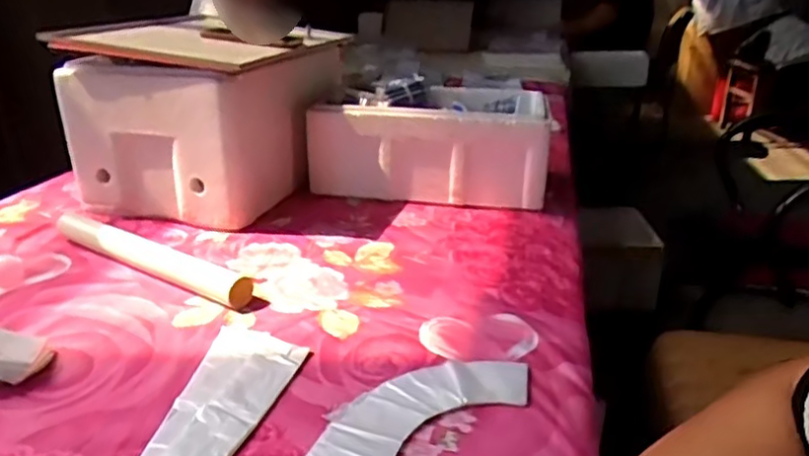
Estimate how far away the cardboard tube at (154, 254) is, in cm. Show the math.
Opposite edges: (58, 219), (252, 297)
Physical size ≈ 27.2 cm
Size in pixels = √((252 − 58)² + (297 − 219)²) = 209 px
Focal length ≈ 660 px
Distance from the camera = focal length × physical size / size in pixels = 660 × 27.2 / 209 = 85.9 cm
